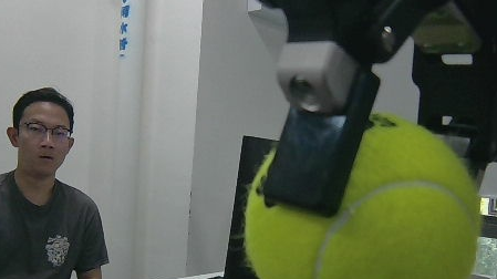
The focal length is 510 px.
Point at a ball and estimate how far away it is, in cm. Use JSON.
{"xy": [371, 270], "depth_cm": 14.5}
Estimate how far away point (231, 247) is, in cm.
101.0
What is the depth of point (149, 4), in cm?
244.1
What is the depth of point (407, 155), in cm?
14.8
